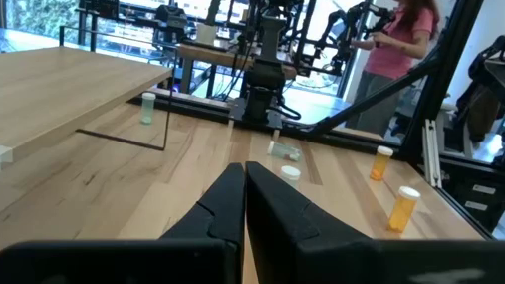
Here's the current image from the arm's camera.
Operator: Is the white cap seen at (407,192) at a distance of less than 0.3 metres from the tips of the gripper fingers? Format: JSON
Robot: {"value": false}
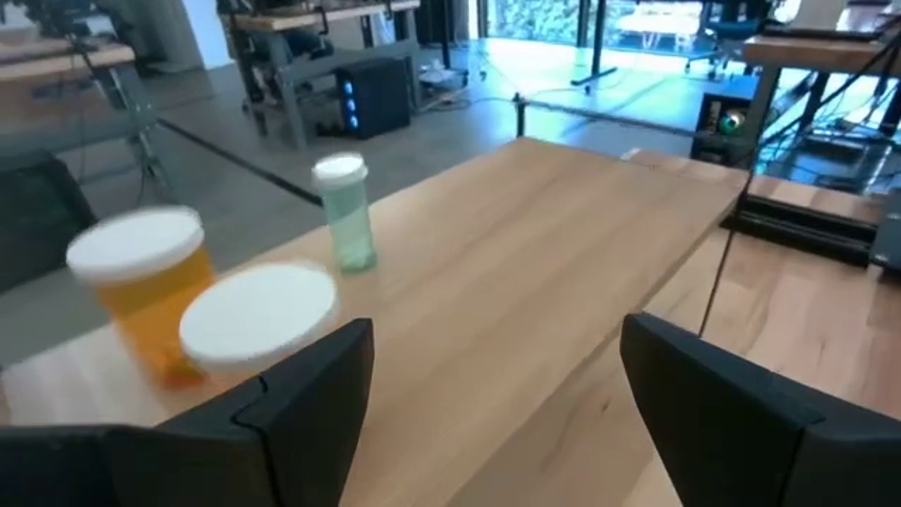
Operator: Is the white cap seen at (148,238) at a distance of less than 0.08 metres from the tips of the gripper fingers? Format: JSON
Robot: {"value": false}
